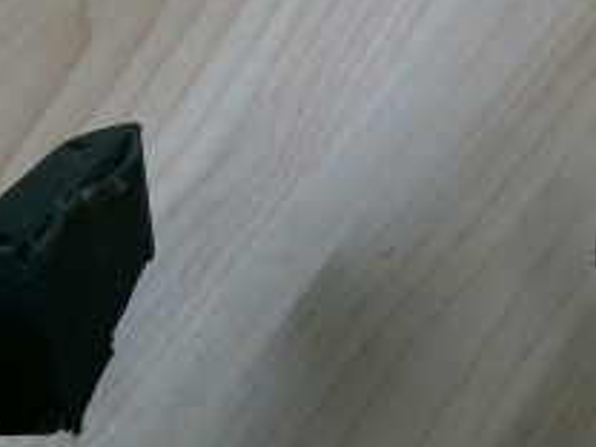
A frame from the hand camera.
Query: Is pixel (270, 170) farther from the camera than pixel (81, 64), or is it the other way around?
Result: pixel (81, 64)
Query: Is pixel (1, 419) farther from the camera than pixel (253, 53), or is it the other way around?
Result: pixel (253, 53)
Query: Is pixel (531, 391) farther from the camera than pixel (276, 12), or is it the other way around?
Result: pixel (276, 12)
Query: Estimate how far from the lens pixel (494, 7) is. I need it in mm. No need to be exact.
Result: 129mm
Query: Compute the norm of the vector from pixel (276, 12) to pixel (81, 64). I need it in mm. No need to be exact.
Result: 53mm
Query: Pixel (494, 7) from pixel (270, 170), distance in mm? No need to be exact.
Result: 60mm
